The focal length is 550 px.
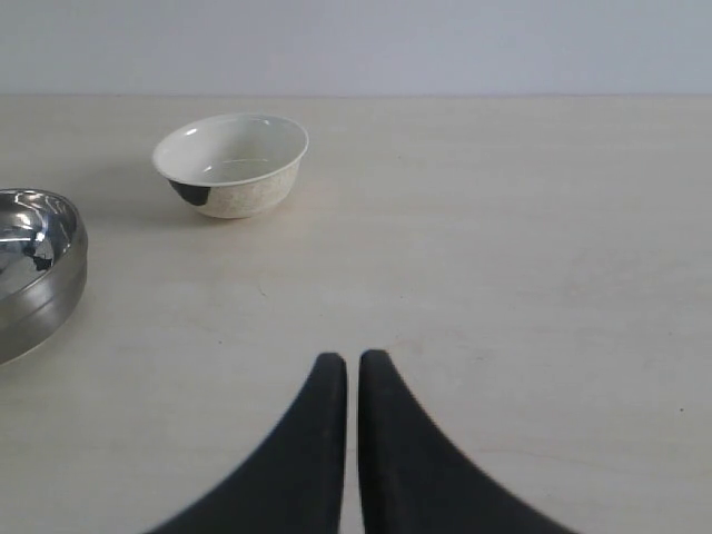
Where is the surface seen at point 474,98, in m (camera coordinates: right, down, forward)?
(0.140, -0.172, 0.644)

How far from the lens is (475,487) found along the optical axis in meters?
0.068

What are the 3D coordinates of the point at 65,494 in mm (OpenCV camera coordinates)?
(-145, 125, 277)

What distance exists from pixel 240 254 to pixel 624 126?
16.32 inches

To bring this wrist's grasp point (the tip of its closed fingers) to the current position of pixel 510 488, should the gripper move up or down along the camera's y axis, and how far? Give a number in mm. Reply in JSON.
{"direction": "down", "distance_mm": 87}

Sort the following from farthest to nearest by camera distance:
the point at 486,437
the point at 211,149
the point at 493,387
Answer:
1. the point at 211,149
2. the point at 493,387
3. the point at 486,437

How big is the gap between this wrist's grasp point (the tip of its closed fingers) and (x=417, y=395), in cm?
20.5

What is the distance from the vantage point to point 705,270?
1.271 ft

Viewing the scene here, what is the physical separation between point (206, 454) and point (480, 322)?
7.23 inches

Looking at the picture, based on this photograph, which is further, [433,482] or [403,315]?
[403,315]

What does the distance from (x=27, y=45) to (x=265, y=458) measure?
2.435ft

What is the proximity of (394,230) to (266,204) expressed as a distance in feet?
0.346

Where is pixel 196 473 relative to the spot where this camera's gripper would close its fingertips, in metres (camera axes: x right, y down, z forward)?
(-0.081, 0.085, 0.163)

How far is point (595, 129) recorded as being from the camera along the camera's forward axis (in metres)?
0.566

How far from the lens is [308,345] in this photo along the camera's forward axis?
1.145 ft

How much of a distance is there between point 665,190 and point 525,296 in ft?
0.634

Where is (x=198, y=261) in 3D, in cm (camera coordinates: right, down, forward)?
(-12.0, 1.3, 42.2)

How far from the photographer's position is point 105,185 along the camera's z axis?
520mm

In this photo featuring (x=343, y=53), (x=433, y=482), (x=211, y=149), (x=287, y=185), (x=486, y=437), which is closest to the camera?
(x=433, y=482)

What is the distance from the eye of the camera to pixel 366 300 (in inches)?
14.90

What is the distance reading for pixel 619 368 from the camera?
32.3 cm

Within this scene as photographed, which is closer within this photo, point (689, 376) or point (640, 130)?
point (689, 376)

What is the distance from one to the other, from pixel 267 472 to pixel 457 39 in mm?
605

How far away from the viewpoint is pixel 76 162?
1.826ft

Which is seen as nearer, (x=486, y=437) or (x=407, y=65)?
(x=486, y=437)

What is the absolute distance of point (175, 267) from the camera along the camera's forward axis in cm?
41.8

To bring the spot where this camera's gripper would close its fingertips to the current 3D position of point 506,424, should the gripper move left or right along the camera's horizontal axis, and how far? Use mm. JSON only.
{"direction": "right", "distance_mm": 82}
